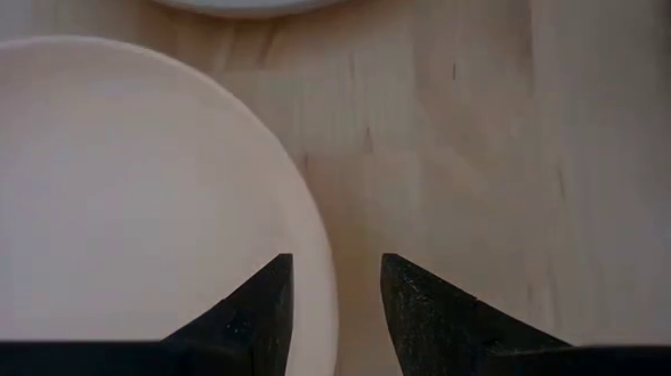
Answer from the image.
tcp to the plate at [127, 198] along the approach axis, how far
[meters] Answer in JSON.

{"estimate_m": 0.034}

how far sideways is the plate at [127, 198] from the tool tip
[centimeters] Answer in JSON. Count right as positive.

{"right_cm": -7.8}

